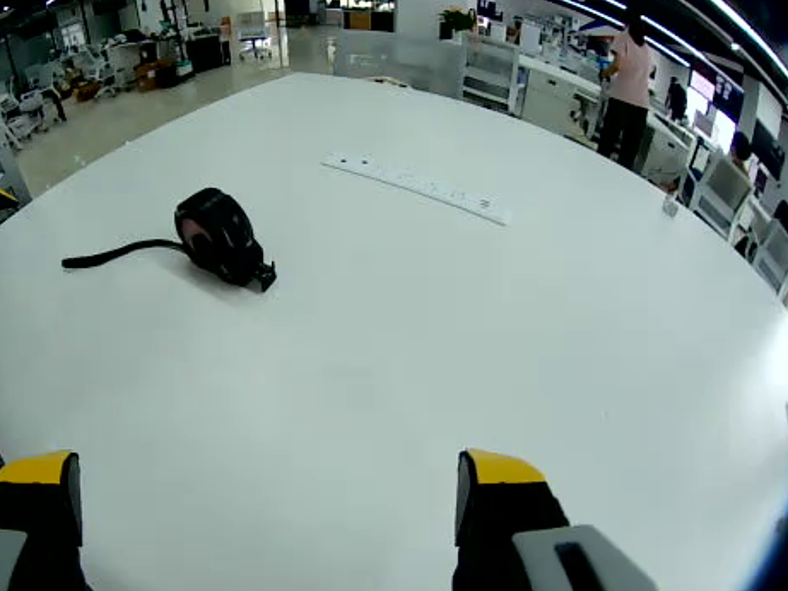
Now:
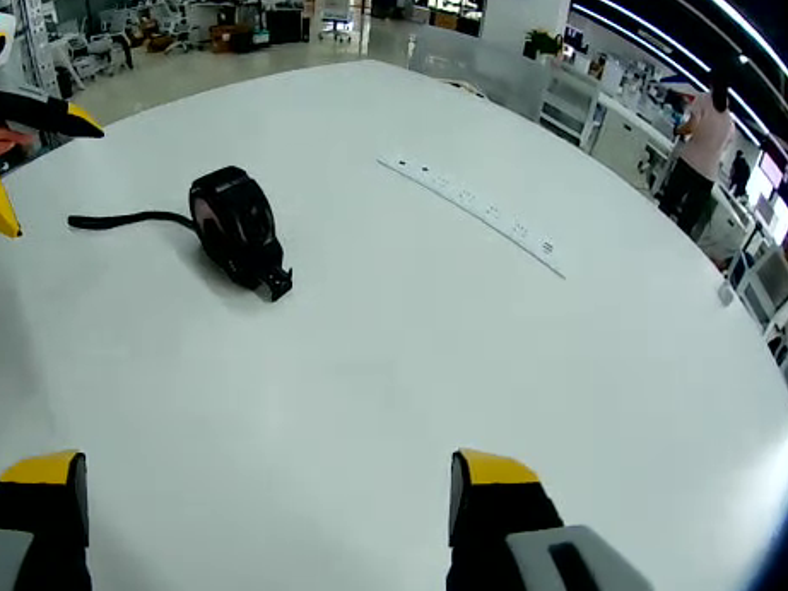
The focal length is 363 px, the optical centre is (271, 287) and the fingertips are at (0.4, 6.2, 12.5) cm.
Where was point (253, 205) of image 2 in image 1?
[234, 215]
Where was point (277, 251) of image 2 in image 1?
[258, 251]
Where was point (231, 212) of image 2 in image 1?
[217, 224]
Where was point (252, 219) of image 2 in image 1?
[235, 226]
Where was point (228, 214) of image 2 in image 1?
[214, 226]
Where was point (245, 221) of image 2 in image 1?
[229, 229]
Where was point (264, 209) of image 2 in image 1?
[242, 217]
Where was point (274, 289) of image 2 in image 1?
[262, 281]
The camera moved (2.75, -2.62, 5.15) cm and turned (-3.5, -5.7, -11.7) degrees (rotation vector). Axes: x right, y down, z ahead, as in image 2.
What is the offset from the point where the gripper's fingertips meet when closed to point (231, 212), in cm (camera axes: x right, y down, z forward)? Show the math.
Match in image 1: (217, 224)
Lens distortion: small
Corrected for the turn = (217, 224) rotated by (3.5, 5.7, 11.7) degrees = (269, 196)
Shift in x = 269 - 231 = 38 px
Pixels from centre = 269 - 271 = -2 px
Depth = (focal length * move right - pixels from centre * move ahead) / shift = (363 * 2.75 - (-2) * 5.15) / 38 = (998.25 - (-10.3)) / 38 = 1008.55 / 38 = 26.5 cm
Right of the camera = (x - centre x) * depth / focal length = (231 - 271) * 26.5 / 363 = -2.9 cm
Down from the camera = (y - centre y) * depth / focal length = (212 - 287) * 26.5 / 363 = -5.5 cm
Offset = (right, down, depth) - fingertips = (-2.9, -5.5, 26.5) - (0.4, 6.2, 12.5) = (-3.3, -11.7, 14.0) cm
Is that point where the fingertips would close? no
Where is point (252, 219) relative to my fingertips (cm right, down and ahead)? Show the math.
Match in image 1: (235, 226)
Lens distortion: small
Corrected for the turn = (235, 226) rotated by (3.5, 5.7, 11.7) degrees = (286, 201)
Shift in x = 286 - 252 = 34 px
Pixels from centre = 286 - 271 = 15 px
Depth = (focal length * move right - pixels from centre * move ahead) / shift = (363 * 2.75 - 15 * 5.15) / 34 = (998.25 - 77.25) / 34 = 921 / 34 = 27.1 cm
Right of the camera = (x - centre x) * depth / focal length = (252 - 271) * 27.1 / 363 = -1.4 cm
Down from the camera = (y - centre y) * depth / focal length = (219 - 287) * 27.1 / 363 = -5.1 cm
Offset = (right, down, depth) - fingertips = (-1.4, -5.1, 27.1) - (0.4, 6.2, 12.5) = (-1.8, -11.3, 14.6) cm
Is that point where the fingertips would close? no
